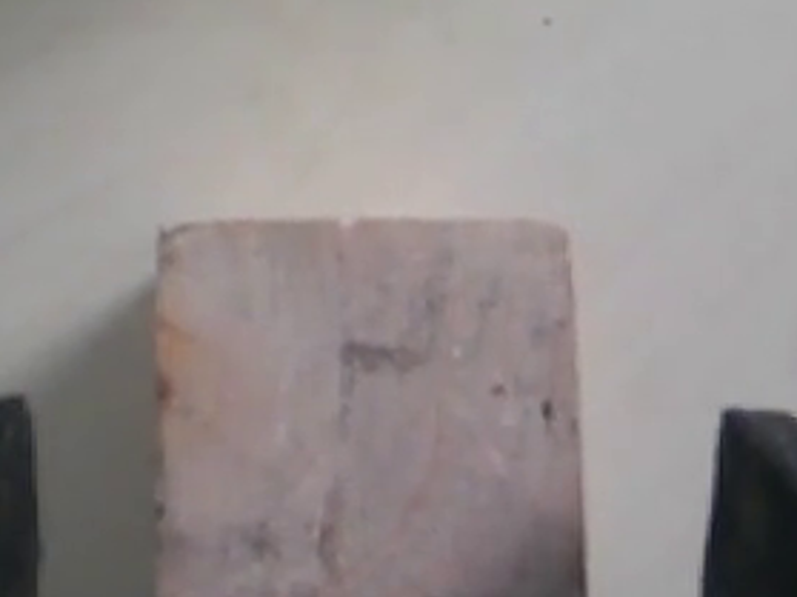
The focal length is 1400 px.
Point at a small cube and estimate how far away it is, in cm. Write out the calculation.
Position in the image: (369, 481)
Endpoints: (160, 446), (577, 438)
Size in the image = sqrt((577 - 160)^2 + (446 - 438)^2) = 417 px
Physical size: about 3.8 cm
Distance = focal length * physical size / size in the image = 1400 * 3.8 / 417 = 12.8 cm
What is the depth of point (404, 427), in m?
0.127
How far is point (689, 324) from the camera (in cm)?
17.0
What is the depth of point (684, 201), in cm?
17.2
